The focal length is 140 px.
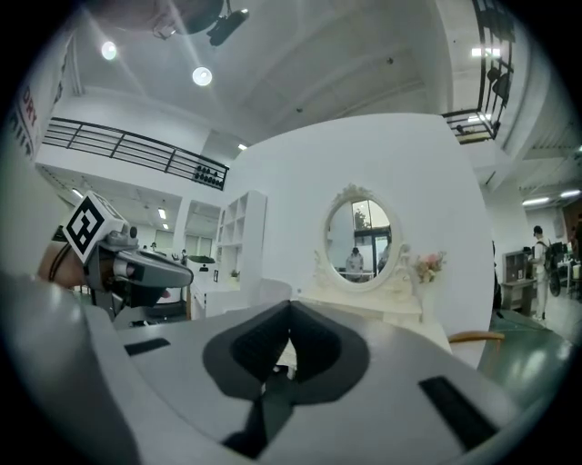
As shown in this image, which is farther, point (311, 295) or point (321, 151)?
point (321, 151)

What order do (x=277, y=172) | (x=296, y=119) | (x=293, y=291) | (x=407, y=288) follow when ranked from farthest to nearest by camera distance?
(x=296, y=119), (x=277, y=172), (x=293, y=291), (x=407, y=288)

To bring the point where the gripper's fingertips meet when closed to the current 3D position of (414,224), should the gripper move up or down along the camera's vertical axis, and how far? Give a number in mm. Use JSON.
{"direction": "up", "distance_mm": 100}

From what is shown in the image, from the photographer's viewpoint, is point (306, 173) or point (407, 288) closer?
point (407, 288)

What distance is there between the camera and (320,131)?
1257mm

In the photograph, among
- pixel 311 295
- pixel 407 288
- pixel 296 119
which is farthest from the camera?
pixel 296 119

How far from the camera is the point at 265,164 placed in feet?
6.290

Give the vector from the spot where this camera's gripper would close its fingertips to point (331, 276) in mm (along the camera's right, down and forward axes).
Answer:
(271, 240, 780)

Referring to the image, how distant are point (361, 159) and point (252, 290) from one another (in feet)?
5.208

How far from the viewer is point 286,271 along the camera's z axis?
4.080 ft

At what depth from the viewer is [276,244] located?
140.7cm

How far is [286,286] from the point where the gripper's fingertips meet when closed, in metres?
1.141

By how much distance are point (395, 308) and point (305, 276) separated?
2.240ft

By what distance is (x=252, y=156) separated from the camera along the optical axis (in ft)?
7.916

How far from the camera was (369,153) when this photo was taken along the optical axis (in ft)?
2.782

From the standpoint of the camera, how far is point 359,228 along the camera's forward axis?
869mm

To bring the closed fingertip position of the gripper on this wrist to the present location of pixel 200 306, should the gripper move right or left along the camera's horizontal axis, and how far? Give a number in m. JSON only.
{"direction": "left", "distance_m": 0.947}

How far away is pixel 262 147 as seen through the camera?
86.26 inches

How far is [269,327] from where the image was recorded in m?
0.079

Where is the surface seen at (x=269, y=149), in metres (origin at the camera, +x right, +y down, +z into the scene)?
(-0.362, -1.339, 1.970)

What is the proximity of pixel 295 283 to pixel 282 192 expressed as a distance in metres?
0.963

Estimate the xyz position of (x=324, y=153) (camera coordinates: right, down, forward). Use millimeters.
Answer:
(296, -741, 1157)

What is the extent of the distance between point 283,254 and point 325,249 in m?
0.484

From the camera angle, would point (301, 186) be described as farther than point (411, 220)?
Yes

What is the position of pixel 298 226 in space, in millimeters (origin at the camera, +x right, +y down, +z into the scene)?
(58, -61, 1236)

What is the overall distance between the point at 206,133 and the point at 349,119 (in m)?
4.554

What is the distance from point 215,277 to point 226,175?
3.005 metres
